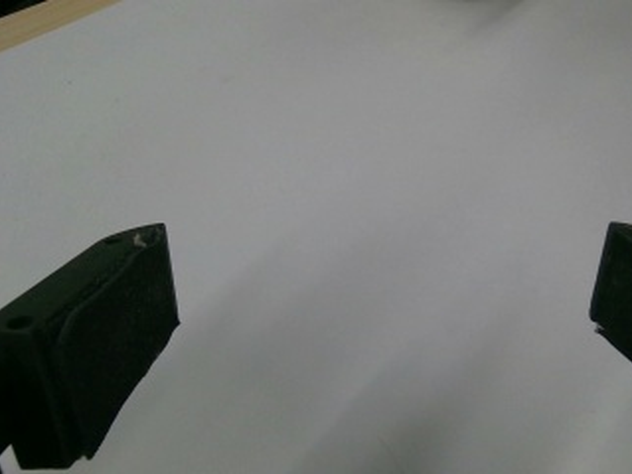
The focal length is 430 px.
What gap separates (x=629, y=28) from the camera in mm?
267

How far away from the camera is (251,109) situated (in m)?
0.244

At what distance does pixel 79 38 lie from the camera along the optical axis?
0.303 meters

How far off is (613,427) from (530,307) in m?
0.047

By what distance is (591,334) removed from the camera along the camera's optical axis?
15.0cm

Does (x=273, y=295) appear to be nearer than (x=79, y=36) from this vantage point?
Yes

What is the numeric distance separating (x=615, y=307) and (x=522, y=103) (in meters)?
0.183

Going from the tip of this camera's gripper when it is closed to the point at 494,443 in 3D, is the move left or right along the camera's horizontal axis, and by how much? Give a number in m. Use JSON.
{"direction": "right", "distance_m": 0.038}

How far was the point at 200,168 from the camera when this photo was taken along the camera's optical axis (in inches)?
8.59

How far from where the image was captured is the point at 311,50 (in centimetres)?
27.5

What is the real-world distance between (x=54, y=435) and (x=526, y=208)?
185 mm

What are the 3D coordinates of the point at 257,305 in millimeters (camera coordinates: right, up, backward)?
(-22, -27, -170)

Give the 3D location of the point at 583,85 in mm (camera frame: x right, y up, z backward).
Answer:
(155, 88, -235)

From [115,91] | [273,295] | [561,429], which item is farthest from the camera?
[115,91]

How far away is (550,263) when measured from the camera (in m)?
0.169

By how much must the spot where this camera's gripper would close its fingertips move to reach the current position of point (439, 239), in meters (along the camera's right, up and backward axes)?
(0.034, 0.001, -0.071)

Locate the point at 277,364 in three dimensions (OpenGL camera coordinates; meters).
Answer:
(-0.014, -0.046, -0.155)

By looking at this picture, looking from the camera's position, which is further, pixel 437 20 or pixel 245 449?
pixel 437 20

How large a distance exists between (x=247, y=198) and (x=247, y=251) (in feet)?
0.099

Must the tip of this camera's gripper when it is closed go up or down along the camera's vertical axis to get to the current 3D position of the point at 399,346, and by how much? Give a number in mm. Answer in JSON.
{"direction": "down", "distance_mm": 38}

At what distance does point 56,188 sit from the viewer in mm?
218

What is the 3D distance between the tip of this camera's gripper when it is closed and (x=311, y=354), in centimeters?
6.5

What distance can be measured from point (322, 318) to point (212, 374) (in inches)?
1.73

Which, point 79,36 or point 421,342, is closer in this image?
point 421,342

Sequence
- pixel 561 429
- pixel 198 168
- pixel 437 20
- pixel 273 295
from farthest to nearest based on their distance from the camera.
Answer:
pixel 437 20 → pixel 198 168 → pixel 273 295 → pixel 561 429

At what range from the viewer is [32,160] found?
0.760 feet

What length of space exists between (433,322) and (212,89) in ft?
0.611
